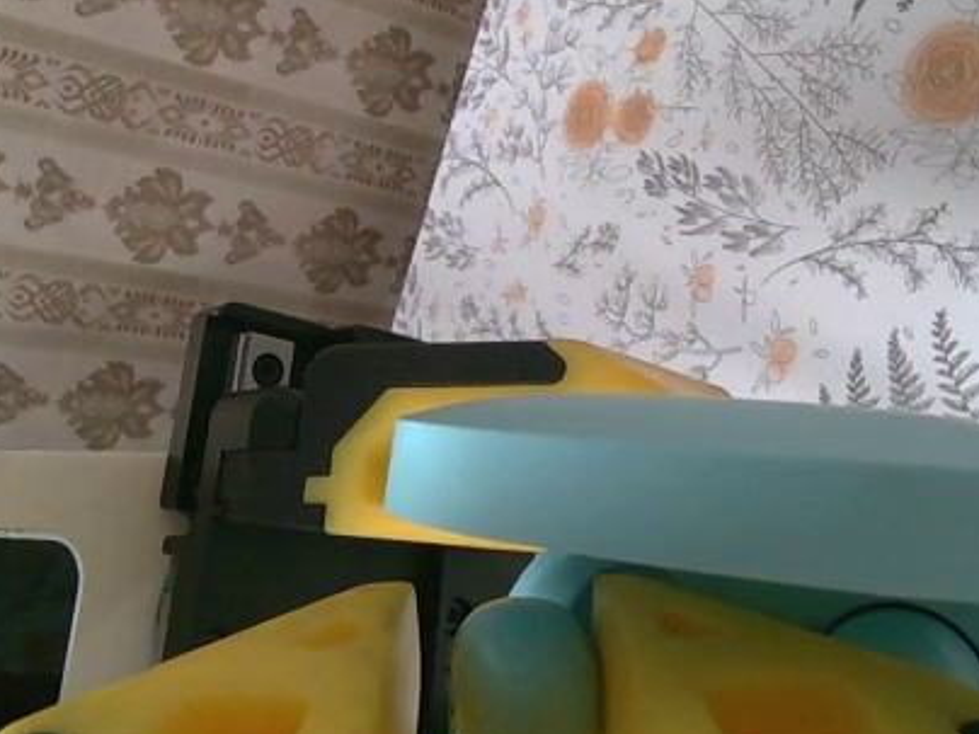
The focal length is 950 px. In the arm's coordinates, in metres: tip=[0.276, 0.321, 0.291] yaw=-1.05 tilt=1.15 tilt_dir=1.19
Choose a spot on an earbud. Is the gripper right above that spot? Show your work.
Earbud: at (527, 713)
Going straight down, the gripper lands at: (508, 623)
Offset right in the picture ≈ 0.011 m
Offset up in the picture ≈ -0.006 m
Picture right, in the arm's axes = (cos(yaw), sin(yaw)) = (cos(-1.05), sin(-1.05)) = (0.498, -0.867)
Picture up, in the arm's axes = (-sin(yaw), cos(yaw)) = (0.867, 0.498)
Move = offset right · picture right + offset up · picture up = 0.011 · (0.498, -0.867) + (-0.006) · (0.867, 0.498) = (0.000, -0.013) m
Goal = tip + move = (0.276, 0.321) + (0.000, -0.013) = (0.276, 0.308) m
Distance to move = √(0.000² + (-0.013)²) = 0.013 m
Lined up (within 0.02 m)? 0.013 < 0.02, so yes
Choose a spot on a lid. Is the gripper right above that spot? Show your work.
Lid: at (757, 495)
Going straight down, the gripper lands at: (508, 623)
Offset right in the picture ≈ 0.041 m
Offset up in the picture ≈ 0.007 m
Picture right, in the arm's axes = (cos(yaw), sin(yaw)) = (cos(-1.05), sin(-1.05)) = (0.498, -0.867)
Picture up, in the arm's axes = (-sin(yaw), cos(yaw)) = (0.867, 0.498)
Move = offset right · picture right + offset up · picture up = 0.041 · (0.498, -0.867) + 0.007 · (0.867, 0.498) = (0.026, -0.032) m
Goal = tip + move = (0.276, 0.321) + (0.026, -0.032) = (0.302, 0.289) m
Distance to move = √(0.026² + (-0.032)²) = 0.041 m
Lined up (within 0.02 m)? 0.041 ≥ 0.02, so no
